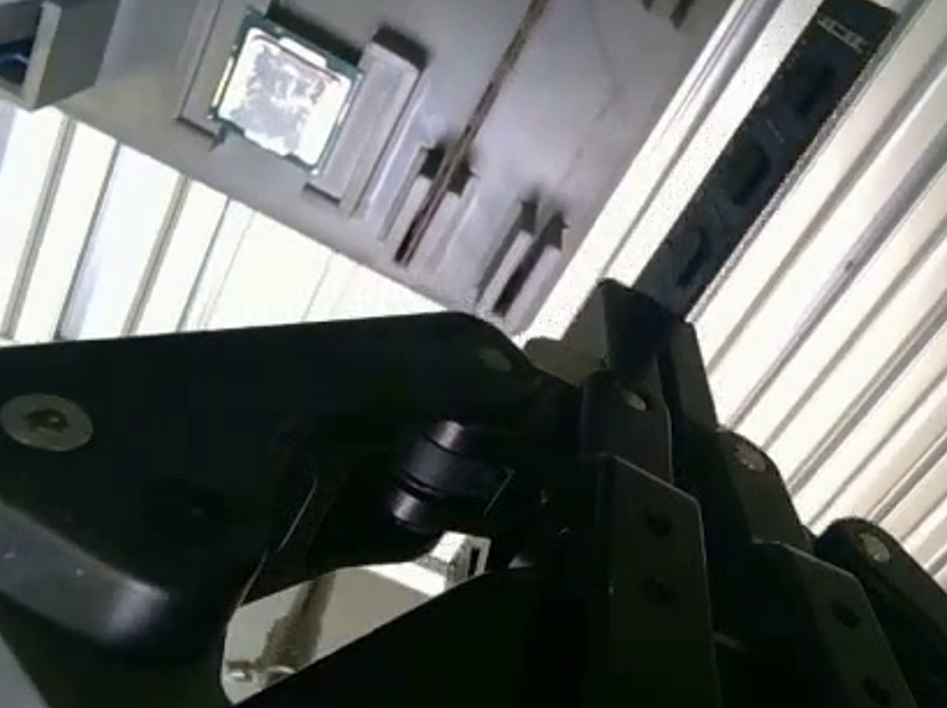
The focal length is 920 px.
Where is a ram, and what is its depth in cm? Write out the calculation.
Pixel: (781, 126)
Edges: (661, 299), (868, 0)
Span in the image = sqrt((868 - 661)**2 + (299 - 0)**2) = 364 px
Physical span ~ 5.4 cm
Distance = focal length * physical span / span in the image = 920 * 5.4 / 364 = 13.6 cm
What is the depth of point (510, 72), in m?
0.28
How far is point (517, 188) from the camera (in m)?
0.30
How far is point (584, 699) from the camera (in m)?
0.07
